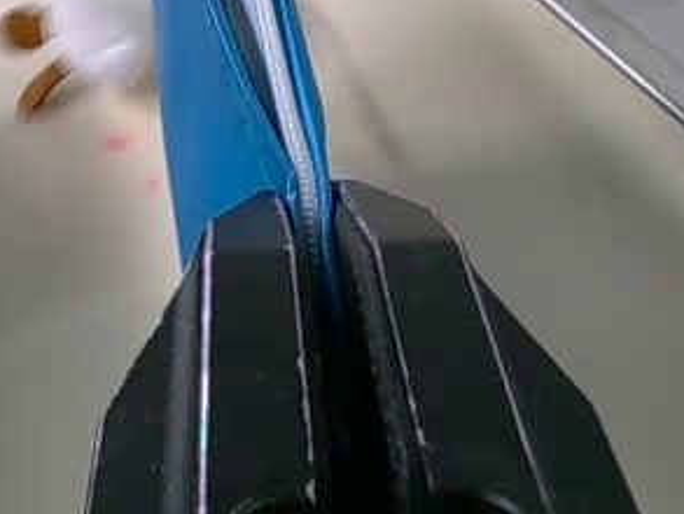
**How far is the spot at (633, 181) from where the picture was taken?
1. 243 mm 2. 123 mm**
1. 243 mm

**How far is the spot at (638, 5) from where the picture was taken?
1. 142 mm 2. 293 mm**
2. 293 mm

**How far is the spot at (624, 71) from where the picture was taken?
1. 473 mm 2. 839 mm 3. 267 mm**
3. 267 mm

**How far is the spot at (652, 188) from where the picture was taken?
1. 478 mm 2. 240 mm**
2. 240 mm

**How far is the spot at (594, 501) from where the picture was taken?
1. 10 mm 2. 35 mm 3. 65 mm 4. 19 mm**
3. 65 mm

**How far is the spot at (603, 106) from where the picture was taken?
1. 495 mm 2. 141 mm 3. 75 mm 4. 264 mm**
4. 264 mm

